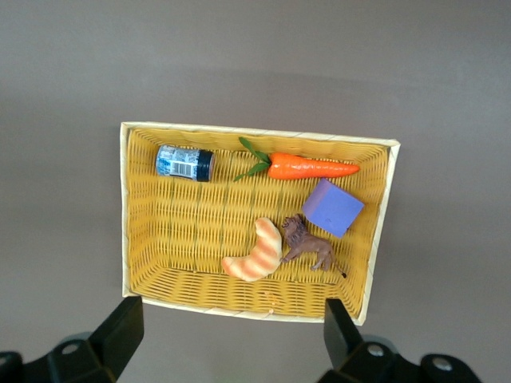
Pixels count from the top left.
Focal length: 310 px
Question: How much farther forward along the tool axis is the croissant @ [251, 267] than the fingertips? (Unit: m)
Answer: 0.323

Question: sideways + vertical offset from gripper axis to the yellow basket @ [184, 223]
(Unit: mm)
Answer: 109 left / 34 down

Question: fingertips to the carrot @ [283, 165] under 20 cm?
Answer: no

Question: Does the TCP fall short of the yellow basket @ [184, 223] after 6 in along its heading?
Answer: yes

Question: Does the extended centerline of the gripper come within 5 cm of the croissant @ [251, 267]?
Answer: no

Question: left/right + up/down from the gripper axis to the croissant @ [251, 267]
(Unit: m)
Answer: 0.004 right / 0.099 down

